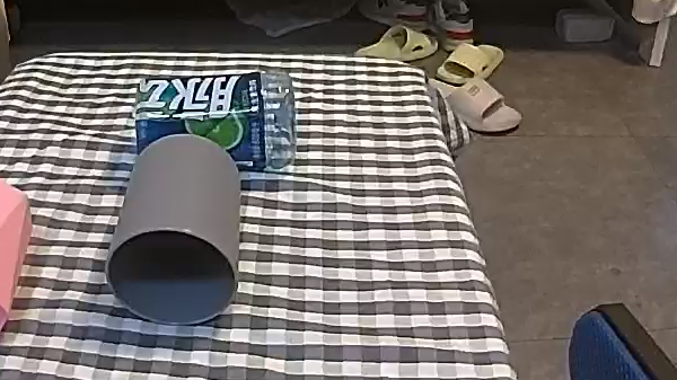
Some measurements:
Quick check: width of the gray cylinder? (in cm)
6.4 cm

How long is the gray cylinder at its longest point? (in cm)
11.3 cm

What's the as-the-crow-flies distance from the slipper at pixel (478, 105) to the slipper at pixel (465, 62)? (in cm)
21.5 cm

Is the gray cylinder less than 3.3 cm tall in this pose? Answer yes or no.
no

